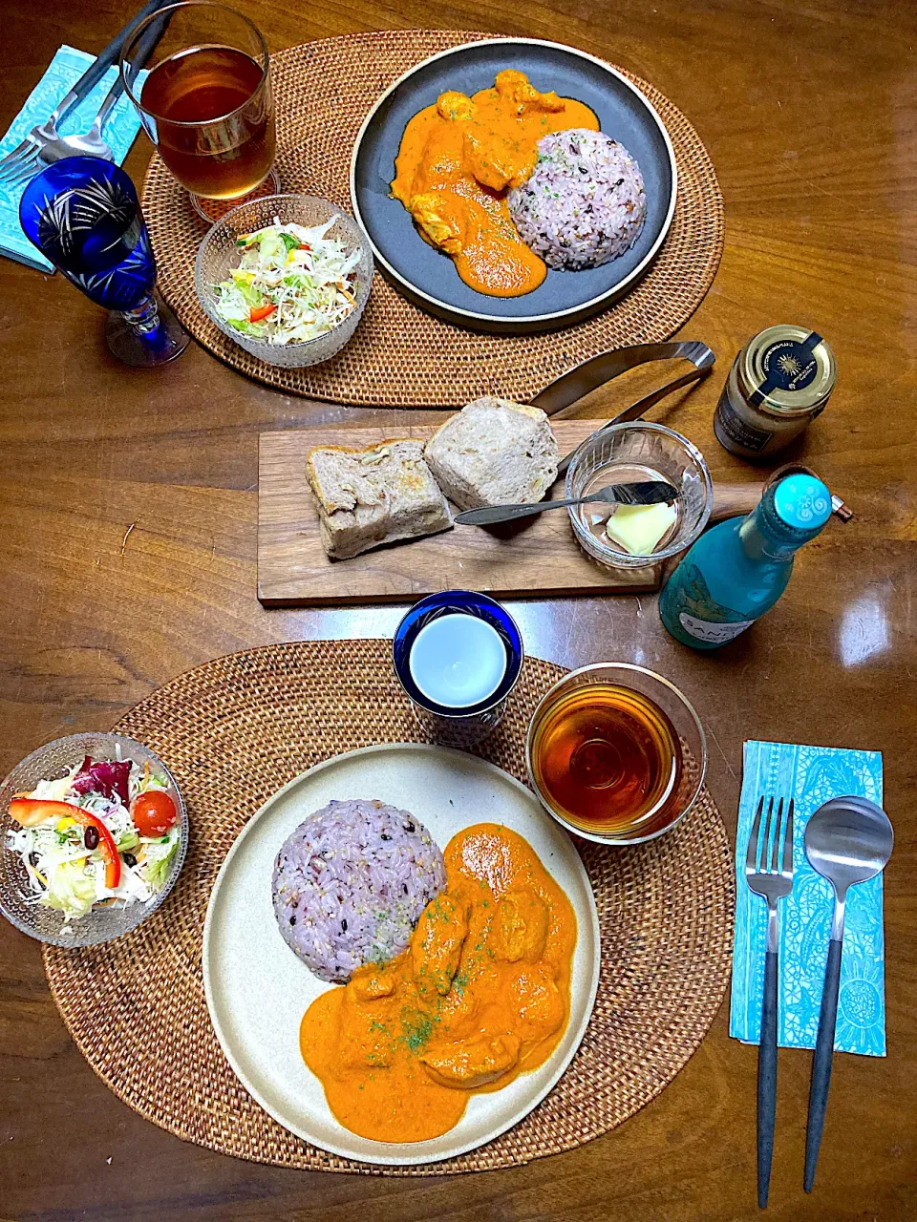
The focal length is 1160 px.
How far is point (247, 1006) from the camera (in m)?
0.610
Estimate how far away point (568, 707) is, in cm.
62.8
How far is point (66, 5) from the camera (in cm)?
74.2
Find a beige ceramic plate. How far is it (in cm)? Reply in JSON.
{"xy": [287, 985], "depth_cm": 61.4}
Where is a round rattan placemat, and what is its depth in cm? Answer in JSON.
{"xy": [279, 743], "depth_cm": 64.3}
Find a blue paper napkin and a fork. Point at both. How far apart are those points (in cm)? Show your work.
Blue paper napkin: pixel (810, 908), depth ~ 61.7 cm
Fork: pixel (771, 889), depth ~ 61.8 cm
Difference across the image ~ 2.3 cm
Depth difference = 61.8 - 61.7 = 0.1 cm
Distance = sqrt(difference across the image**2 + depth difference**2) = sqrt(2.3**2 + 0.1**2) = 2.3 cm
